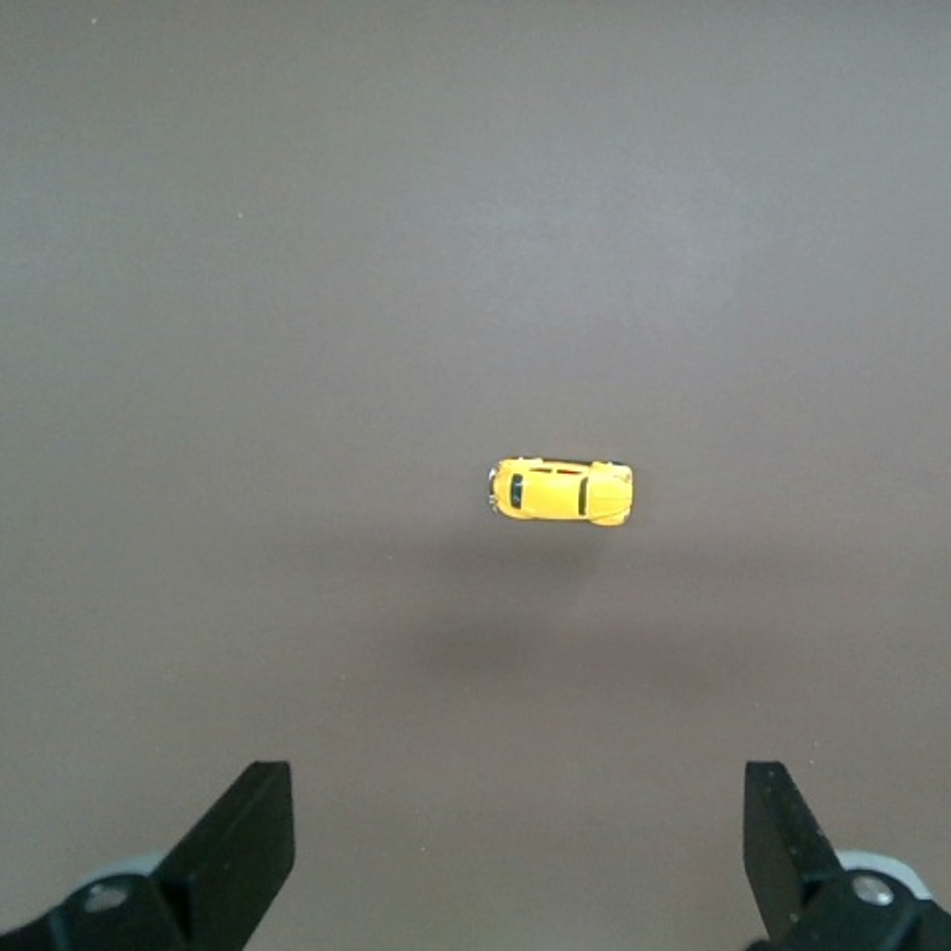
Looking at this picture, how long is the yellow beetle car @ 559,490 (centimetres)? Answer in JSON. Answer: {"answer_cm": 10.9}
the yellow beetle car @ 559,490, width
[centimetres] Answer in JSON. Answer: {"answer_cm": 4.5}
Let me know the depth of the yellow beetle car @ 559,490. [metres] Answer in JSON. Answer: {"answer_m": 0.568}
